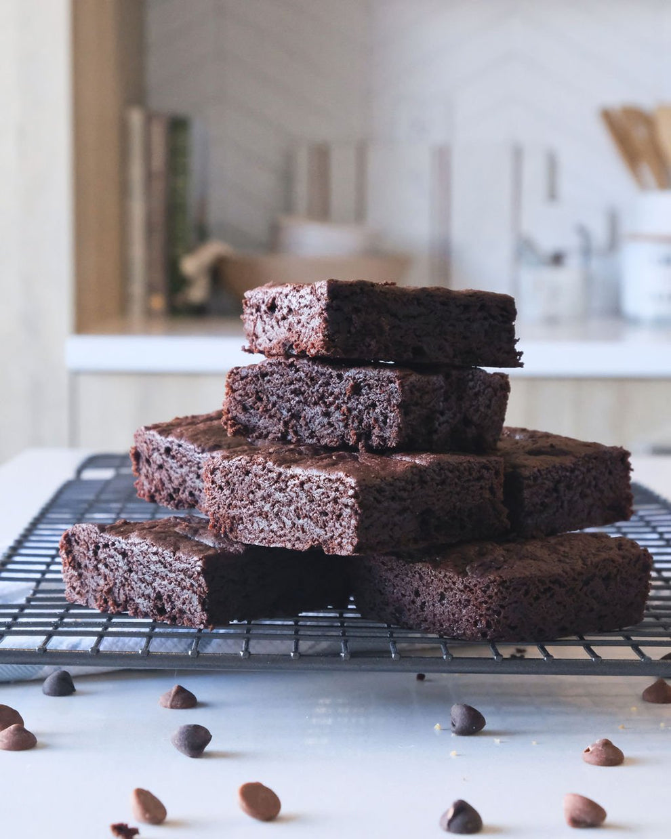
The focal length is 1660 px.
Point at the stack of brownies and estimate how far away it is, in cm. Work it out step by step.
Position in the image: (371, 482)
Edge pixels: (74, 528), (627, 486)
Size in pixels = √((627 − 74)² + (528 − 486)²) = 555 px
True size ≈ 15.3 cm
Depth = focal length × true size ÷ size in pixels = 1660 × 15.3 ÷ 555 = 45.8 cm
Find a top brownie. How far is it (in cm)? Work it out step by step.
Position in the image: (381, 324)
Edge pixels: (242, 314), (514, 332)
Size in pixels = √((514 − 242)² + (332 − 314)²) = 273 px
True size ≈ 7.8 cm
Depth = focal length × true size ÷ size in pixels = 1660 × 7.8 ÷ 273 = 47.4 cm
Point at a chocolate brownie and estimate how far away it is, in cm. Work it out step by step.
Position in the image: (508, 588)
Edge pixels: (355, 593), (646, 583)
Size in pixels = √((646 − 355)² + (593 − 583)²) = 291 px
True size ≈ 7.8 cm
Depth = focal length × true size ÷ size in pixels = 1660 × 7.8 ÷ 291 = 44.5 cm
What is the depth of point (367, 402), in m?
0.46
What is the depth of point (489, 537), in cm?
46.3
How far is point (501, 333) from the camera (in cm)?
48.5
